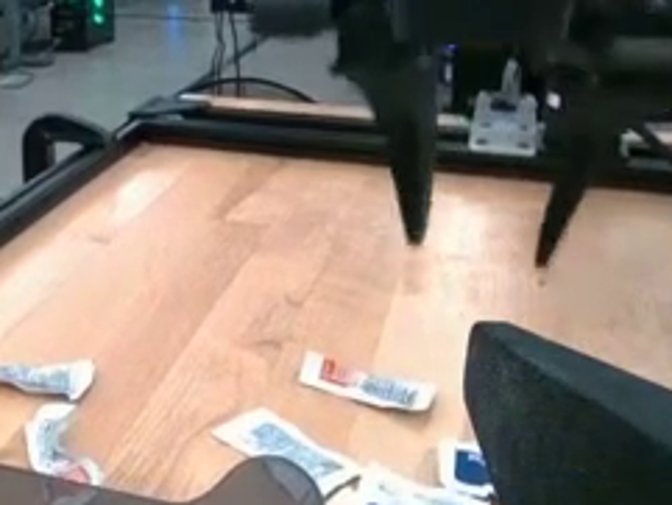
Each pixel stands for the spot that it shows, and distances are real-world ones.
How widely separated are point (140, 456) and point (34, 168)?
1.382ft

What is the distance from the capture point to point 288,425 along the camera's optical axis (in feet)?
1.36

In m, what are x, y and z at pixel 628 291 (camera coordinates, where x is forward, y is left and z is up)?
(0.576, -0.164, -0.021)

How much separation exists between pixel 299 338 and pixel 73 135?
33.5 centimetres

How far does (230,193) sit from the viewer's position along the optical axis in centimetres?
68.3

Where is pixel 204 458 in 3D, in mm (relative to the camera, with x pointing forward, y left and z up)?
(386, 56, -88)

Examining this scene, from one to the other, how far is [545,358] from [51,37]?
503.7 cm

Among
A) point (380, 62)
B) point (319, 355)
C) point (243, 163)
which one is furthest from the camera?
point (243, 163)

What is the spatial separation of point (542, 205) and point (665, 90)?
39.4 cm

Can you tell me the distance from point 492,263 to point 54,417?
12.09 inches

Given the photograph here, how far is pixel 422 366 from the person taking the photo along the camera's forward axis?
0.48 metres

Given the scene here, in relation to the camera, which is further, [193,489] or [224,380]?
[224,380]

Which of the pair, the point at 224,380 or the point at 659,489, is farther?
the point at 224,380

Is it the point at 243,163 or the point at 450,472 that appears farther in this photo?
the point at 243,163

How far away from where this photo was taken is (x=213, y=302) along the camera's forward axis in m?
0.52

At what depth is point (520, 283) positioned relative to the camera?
0.58m

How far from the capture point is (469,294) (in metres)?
0.56

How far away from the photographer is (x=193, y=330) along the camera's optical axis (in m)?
0.49

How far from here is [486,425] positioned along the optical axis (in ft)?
0.36

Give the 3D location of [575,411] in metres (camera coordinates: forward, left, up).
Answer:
(0.092, -0.021, -0.015)

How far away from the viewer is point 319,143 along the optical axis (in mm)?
776

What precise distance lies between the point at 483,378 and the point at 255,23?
252mm

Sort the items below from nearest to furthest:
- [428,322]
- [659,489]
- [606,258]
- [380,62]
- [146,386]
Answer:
[659,489] < [380,62] < [146,386] < [428,322] < [606,258]
